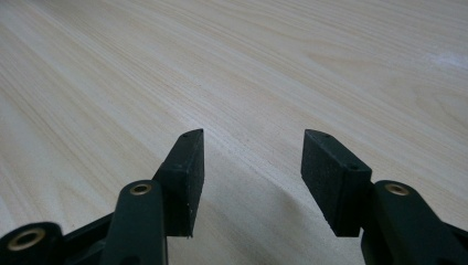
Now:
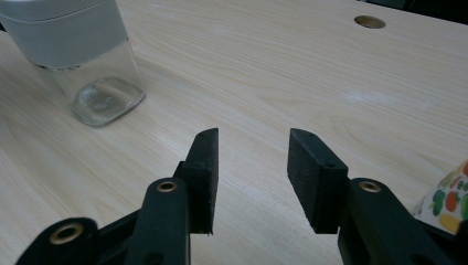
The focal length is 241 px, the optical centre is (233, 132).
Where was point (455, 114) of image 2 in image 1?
out of view
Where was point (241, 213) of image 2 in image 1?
[278, 224]
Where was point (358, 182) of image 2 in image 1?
on the gripper
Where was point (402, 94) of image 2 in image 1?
out of view
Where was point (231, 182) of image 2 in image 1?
[263, 172]
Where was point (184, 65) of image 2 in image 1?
[204, 10]
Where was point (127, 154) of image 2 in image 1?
[115, 119]
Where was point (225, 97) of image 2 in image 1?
[258, 51]
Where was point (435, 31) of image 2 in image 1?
out of view
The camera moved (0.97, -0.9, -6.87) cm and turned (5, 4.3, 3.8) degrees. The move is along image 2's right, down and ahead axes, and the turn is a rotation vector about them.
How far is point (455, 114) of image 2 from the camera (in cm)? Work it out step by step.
Same point in image 1: out of view, so can't triangulate
Estimated depth ≈ 25.0 cm
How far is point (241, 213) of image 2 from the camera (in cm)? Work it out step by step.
Same point in image 1: (278, 224)
Lens distortion: small
Without the rotation = (278, 224) rotated by (-5, -4.3, -3.8) degrees = (268, 245)
Shift in y = 245 - 213 = 32 px
Pixels from centre = 245 - 132 = 113 px
Depth = (focal length * move down - pixels from centre * move ahead) / shift = (241 * (-0.9) - 113 * (-6.87)) / 32 = (-216.9 - (-776.31)) / 32 = 559.41 / 32 = 17.5 cm
